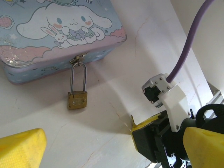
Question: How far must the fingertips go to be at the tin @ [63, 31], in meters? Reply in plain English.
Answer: I estimate 0.137 m.

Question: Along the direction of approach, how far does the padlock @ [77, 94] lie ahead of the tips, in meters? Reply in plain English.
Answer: It's 0.112 m.

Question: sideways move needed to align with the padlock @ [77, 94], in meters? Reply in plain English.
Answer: Probably 0.056 m left.

